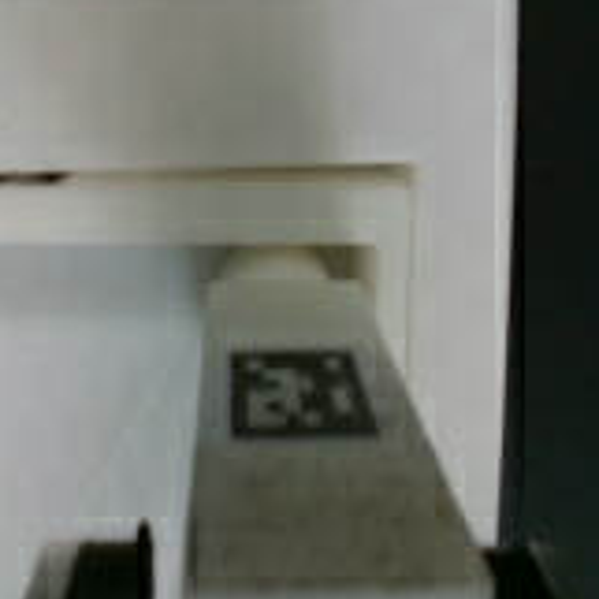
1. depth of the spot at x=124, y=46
10.6 centimetres.
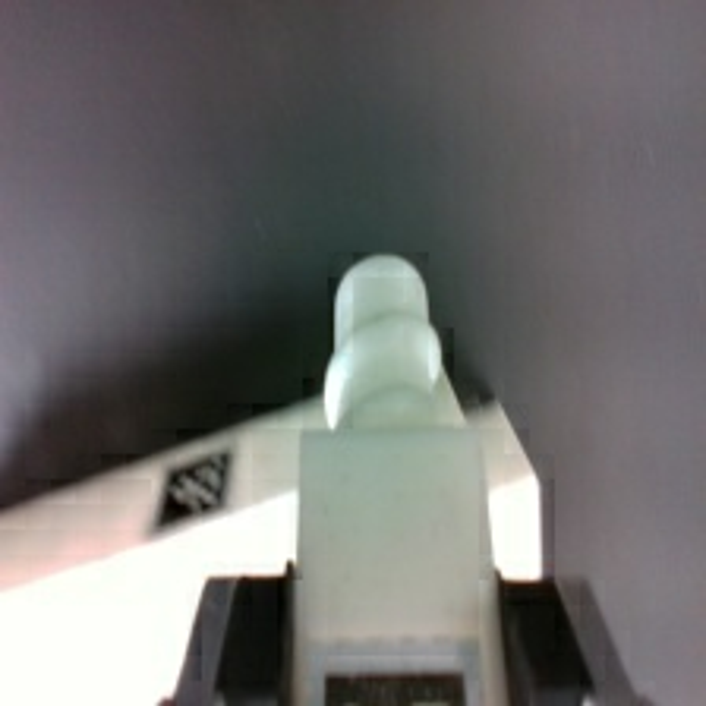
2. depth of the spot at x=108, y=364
15.9 centimetres.
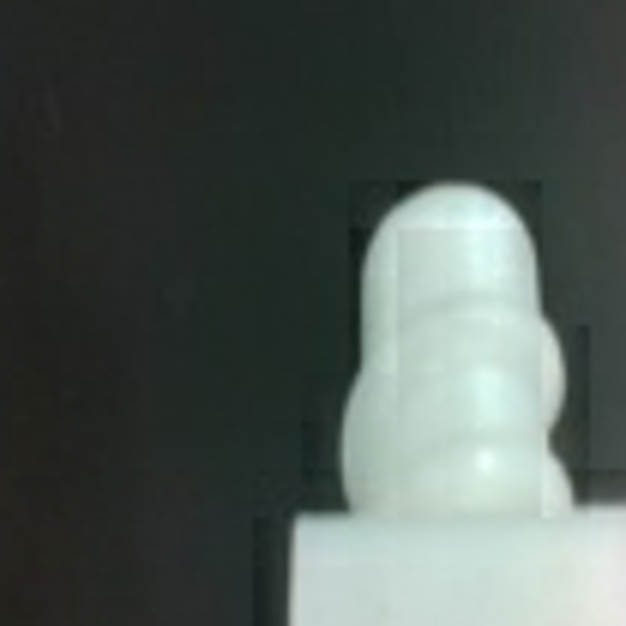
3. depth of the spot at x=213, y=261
20.1 centimetres.
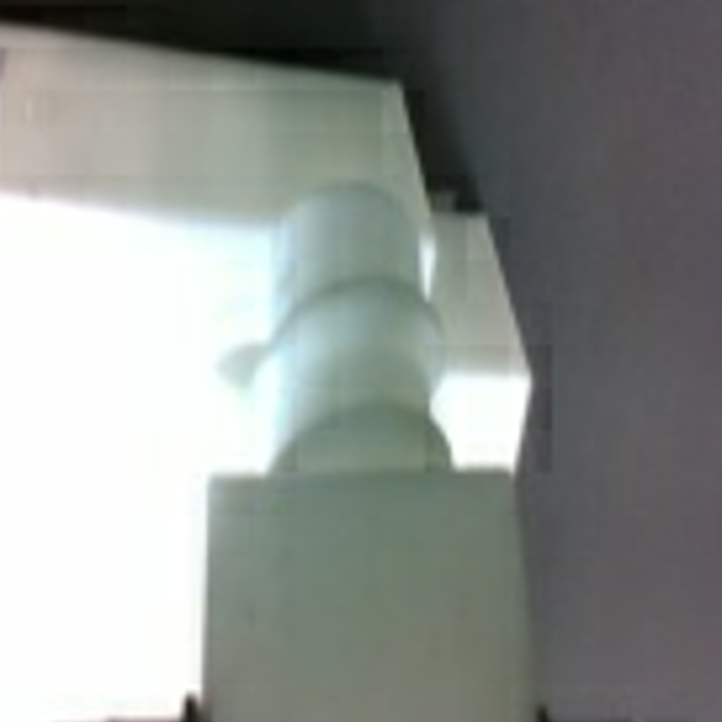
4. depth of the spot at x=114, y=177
12.7 centimetres.
